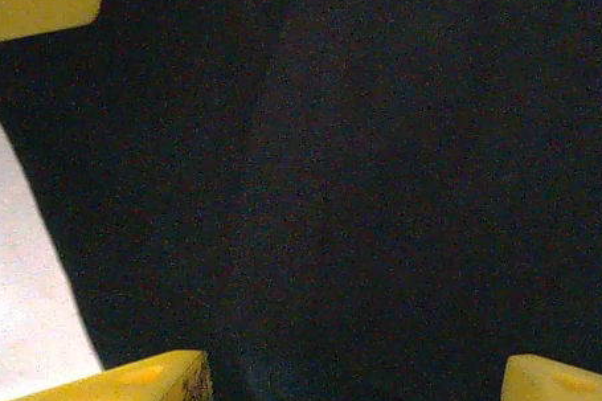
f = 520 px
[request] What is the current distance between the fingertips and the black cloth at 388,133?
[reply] It's 6.8 cm.
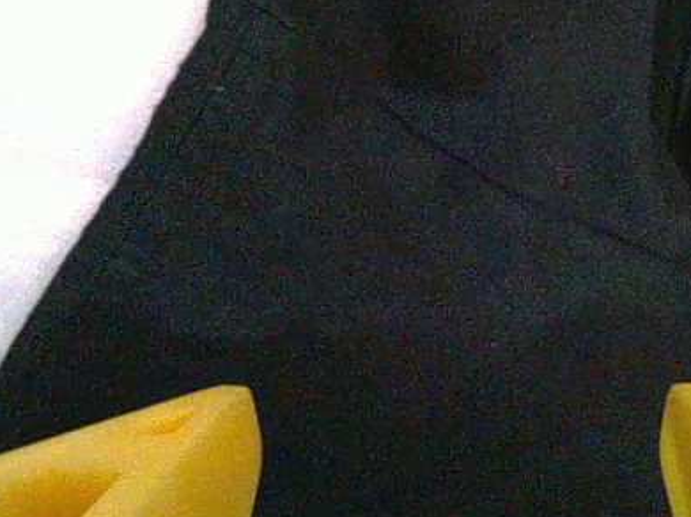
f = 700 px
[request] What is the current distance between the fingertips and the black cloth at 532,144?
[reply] It's 7.6 cm.
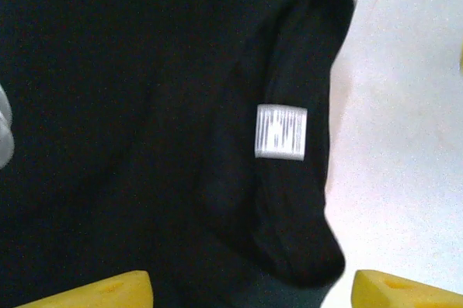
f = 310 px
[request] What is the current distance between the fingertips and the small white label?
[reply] It's 9.9 cm.
